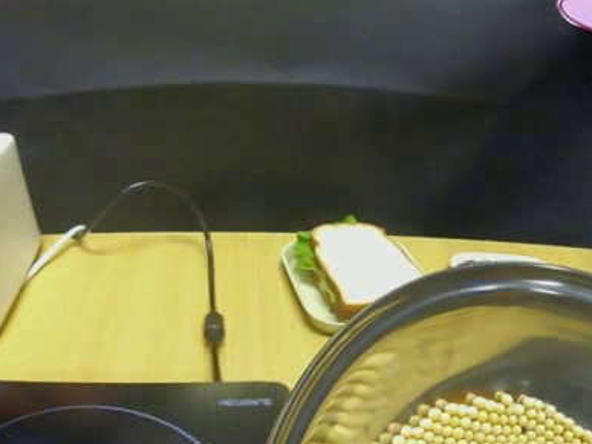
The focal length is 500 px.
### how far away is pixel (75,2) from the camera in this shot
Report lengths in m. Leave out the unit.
0.488

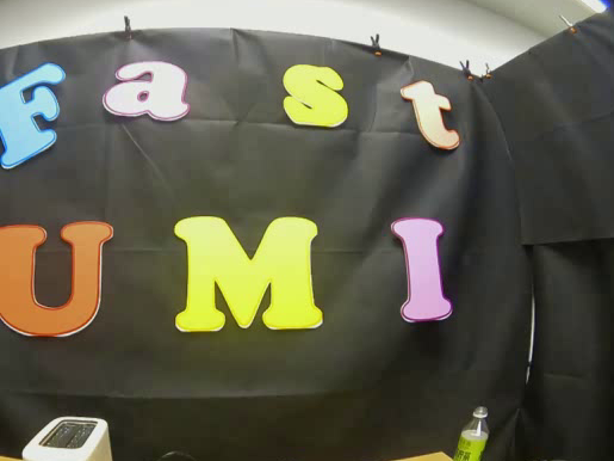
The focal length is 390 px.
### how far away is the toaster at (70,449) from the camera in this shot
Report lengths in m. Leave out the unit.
0.407

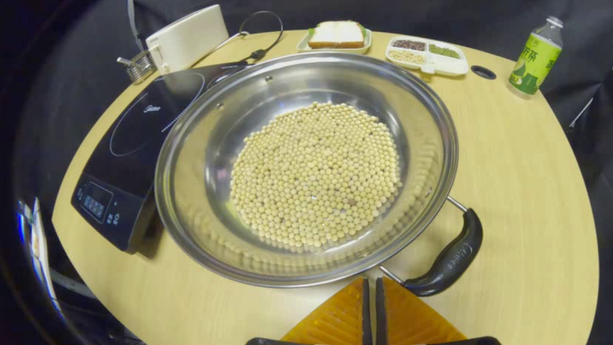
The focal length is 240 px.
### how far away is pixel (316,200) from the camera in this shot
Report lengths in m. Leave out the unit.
0.219

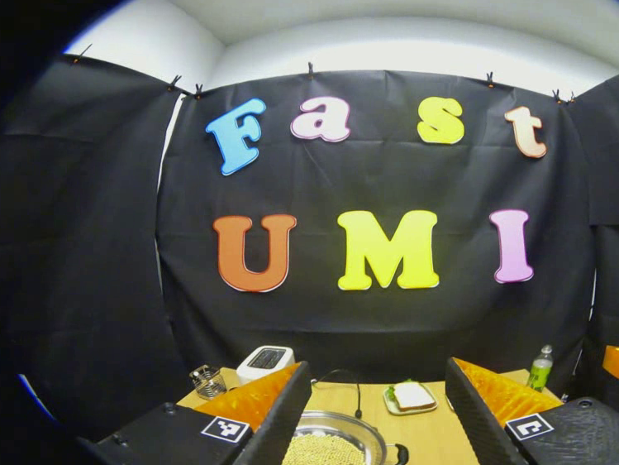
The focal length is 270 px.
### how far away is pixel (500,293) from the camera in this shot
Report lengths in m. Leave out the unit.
0.701

